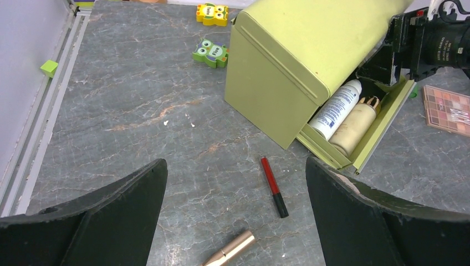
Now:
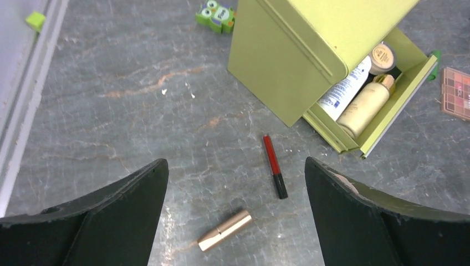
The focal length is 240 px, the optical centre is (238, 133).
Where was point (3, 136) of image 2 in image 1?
[15, 173]
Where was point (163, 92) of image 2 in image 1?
[164, 123]
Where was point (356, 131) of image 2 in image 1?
[348, 149]
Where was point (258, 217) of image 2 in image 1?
[261, 237]
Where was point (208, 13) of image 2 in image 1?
[203, 51]
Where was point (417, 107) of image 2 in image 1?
[403, 123]
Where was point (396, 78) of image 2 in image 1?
[381, 98]
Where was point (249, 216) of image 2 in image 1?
[252, 237]
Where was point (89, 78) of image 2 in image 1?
[96, 114]
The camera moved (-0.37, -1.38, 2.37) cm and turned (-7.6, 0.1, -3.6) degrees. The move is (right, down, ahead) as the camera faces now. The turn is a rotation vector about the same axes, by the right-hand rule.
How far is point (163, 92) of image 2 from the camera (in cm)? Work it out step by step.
Match in image 1: (164, 123)
Lens distortion: small
Corrected for the turn = (164, 123) rotated by (7.6, -0.1, 3.6) degrees = (164, 86)
Shift in y = 86 - 92 = -6 px, too small to triangulate
Estimated depth ≈ 39.4 cm
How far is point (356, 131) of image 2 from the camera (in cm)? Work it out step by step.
Match in image 1: (348, 149)
Lens distortion: small
Corrected for the turn = (348, 149) rotated by (7.6, -0.1, 3.6) degrees = (347, 124)
Shift in x = 347 - 356 = -9 px, too small to triangulate
Estimated depth ≈ 36.1 cm
